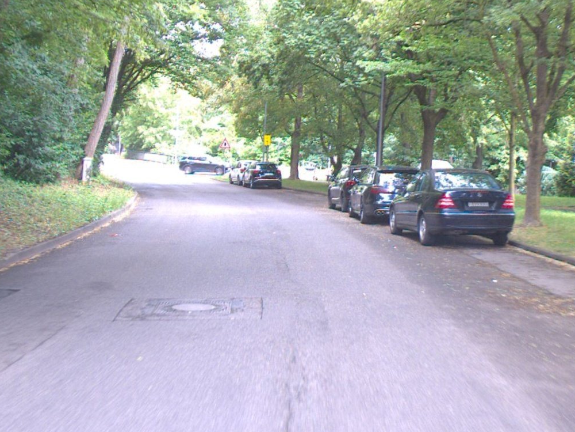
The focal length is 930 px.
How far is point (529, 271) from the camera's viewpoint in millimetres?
13259

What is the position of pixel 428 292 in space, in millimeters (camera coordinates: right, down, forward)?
(1706, 879, 11196)

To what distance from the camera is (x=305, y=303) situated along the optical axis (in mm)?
10179

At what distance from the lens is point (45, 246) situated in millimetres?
16215

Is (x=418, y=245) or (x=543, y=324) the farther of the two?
(x=418, y=245)

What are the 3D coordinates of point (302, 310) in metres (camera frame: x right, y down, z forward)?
(0.16, 0.94, 9.76)

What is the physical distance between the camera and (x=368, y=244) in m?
17.9

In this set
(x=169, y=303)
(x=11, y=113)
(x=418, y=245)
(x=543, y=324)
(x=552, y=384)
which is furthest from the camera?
(x=11, y=113)

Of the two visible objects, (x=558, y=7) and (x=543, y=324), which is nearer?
(x=543, y=324)

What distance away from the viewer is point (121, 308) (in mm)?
9870

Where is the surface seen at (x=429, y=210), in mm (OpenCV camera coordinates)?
(2678, -98, 17390)

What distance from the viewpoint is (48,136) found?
31544mm

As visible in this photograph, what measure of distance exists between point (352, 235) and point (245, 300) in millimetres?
9847

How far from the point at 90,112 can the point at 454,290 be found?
3138 cm

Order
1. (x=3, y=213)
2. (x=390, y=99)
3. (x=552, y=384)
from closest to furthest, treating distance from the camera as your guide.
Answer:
(x=552, y=384), (x=3, y=213), (x=390, y=99)

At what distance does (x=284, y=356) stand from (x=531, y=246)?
10031 millimetres

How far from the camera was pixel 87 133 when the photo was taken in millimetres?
34189

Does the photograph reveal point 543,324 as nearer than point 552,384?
No

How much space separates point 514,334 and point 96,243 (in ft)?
37.4

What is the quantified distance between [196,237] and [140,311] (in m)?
10.0

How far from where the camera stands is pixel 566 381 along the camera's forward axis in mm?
6537

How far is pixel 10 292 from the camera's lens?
445 inches

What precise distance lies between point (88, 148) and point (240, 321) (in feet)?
95.2
